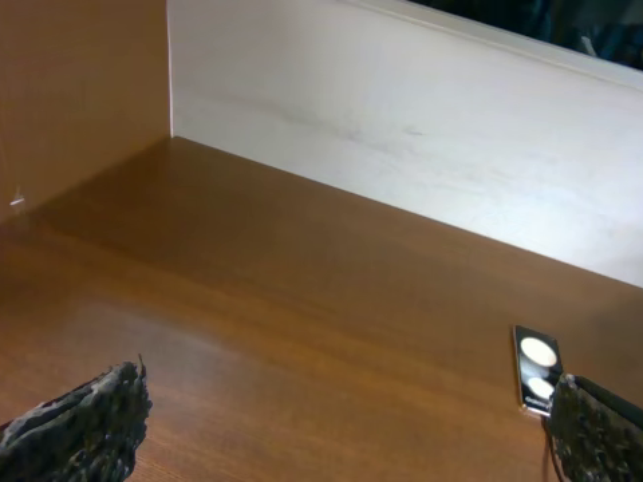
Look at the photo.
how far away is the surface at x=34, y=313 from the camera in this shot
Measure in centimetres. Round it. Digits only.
53
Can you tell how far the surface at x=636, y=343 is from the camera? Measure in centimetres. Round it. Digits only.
72
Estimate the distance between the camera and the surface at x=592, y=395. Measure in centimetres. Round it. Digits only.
8
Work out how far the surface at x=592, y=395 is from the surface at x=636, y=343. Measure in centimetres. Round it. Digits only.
82
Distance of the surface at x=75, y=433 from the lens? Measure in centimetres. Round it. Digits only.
7
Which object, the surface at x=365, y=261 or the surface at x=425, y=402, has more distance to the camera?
surface at x=365, y=261
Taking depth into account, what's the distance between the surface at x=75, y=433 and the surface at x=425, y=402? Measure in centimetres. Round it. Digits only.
52
